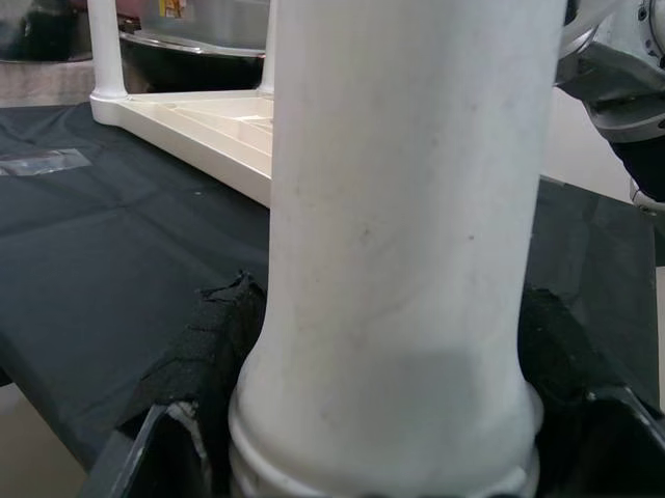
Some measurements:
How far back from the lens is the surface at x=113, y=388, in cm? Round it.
24cm.

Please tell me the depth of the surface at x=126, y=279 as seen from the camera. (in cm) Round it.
32cm.

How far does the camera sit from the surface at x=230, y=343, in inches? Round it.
3in.

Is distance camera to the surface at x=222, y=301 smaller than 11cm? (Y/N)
Y.

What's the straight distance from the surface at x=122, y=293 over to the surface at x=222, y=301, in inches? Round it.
10in.

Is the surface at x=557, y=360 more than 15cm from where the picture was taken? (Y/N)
N.

